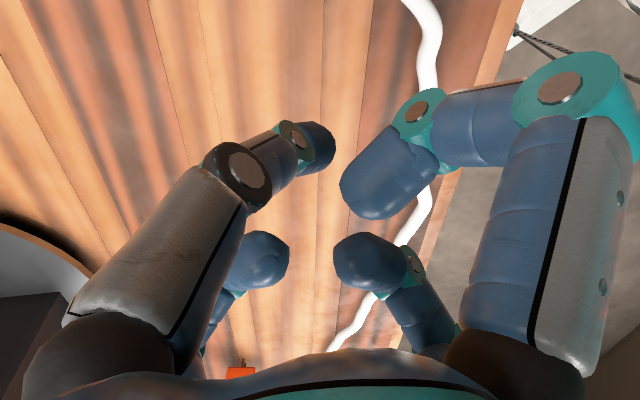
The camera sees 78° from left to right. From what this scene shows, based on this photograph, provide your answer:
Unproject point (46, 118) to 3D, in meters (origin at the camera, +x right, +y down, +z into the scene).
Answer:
(-0.232, -0.069, 0.337)

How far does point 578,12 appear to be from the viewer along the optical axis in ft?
3.291

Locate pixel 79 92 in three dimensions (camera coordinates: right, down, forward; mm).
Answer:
(-192, -86, 318)

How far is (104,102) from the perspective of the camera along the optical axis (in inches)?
12.76

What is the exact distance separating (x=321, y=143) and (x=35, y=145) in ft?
1.155

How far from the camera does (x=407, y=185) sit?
0.275 feet

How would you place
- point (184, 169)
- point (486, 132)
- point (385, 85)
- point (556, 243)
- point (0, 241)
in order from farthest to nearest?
point (0, 241) > point (184, 169) > point (385, 85) > point (486, 132) > point (556, 243)

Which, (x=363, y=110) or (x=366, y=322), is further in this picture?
(x=366, y=322)

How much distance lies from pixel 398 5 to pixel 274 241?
0.228m

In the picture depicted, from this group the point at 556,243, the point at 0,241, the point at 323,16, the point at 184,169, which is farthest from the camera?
the point at 0,241

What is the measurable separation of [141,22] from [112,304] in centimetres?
28.8

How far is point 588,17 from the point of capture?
3.318 ft

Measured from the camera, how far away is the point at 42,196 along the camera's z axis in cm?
39.9

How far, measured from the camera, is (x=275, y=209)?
411 mm

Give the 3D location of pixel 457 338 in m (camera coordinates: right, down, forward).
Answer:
(0.018, 0.018, 0.051)

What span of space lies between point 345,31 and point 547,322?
277 millimetres

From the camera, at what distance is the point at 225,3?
0.271 meters

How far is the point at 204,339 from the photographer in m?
0.117

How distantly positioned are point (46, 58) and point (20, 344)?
29.8cm

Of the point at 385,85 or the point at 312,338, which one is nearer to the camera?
the point at 385,85

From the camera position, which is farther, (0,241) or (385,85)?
(0,241)

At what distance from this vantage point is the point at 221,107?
1.073 feet

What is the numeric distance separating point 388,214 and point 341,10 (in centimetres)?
23.1
